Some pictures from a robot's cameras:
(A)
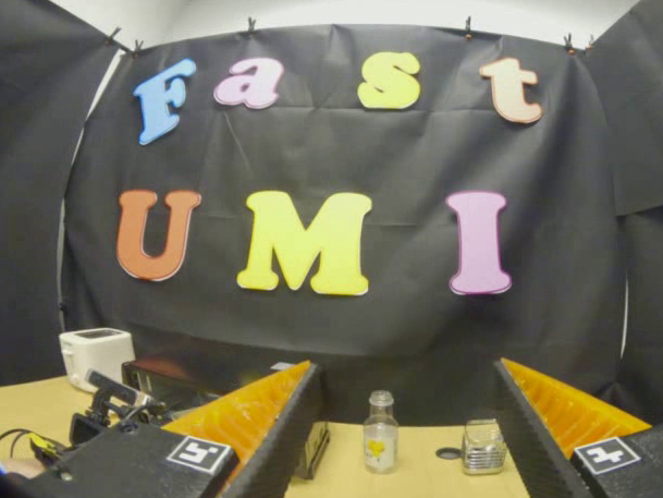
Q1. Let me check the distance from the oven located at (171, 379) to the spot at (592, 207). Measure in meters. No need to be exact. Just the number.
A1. 1.14

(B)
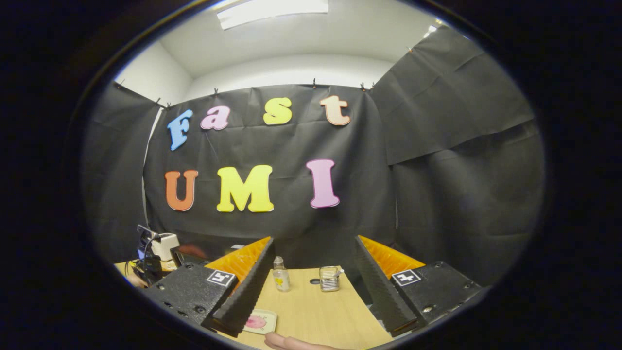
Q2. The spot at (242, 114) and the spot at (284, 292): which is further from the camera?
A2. spot at (242, 114)

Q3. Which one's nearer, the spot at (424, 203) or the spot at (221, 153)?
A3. spot at (424, 203)

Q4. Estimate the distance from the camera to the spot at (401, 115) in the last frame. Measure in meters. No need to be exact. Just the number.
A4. 0.78

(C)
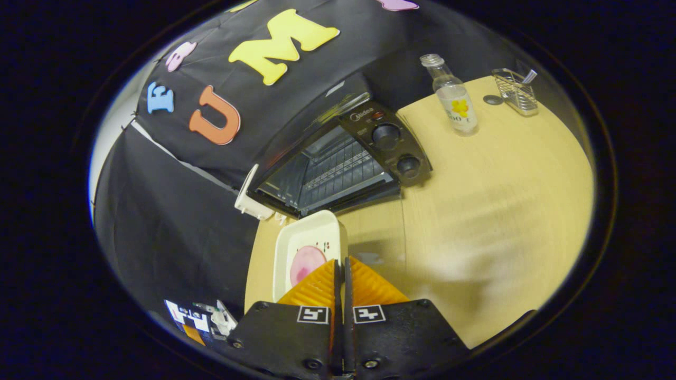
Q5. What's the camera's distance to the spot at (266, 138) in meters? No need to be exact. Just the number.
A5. 0.59

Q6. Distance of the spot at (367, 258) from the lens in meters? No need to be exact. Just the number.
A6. 0.28

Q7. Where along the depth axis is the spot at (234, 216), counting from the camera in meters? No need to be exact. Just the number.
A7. 0.91

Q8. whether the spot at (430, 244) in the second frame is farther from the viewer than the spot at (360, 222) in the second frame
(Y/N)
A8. N

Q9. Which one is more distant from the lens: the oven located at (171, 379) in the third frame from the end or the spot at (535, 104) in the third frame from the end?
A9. spot at (535, 104) in the third frame from the end

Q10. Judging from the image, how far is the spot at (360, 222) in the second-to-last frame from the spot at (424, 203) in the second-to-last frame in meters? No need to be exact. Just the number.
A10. 0.40

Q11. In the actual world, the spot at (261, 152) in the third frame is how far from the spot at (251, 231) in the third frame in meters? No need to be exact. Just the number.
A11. 0.67

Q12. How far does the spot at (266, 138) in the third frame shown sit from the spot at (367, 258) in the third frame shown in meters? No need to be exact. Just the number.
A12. 0.59

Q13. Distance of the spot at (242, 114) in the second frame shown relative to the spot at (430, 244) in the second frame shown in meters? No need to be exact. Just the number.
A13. 1.45

